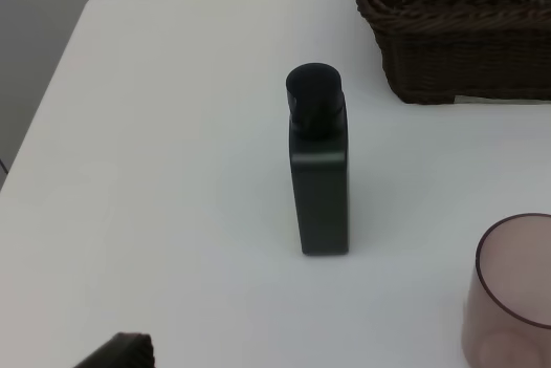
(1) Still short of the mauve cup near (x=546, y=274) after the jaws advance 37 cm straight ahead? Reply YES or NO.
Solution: NO
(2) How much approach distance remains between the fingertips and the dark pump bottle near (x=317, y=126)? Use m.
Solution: Something like 0.233 m.
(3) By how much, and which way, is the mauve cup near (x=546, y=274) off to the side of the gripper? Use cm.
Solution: It comes to 11.0 cm to the right.
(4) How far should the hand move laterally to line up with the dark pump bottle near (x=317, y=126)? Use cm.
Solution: 1.5 cm to the left, more or less.
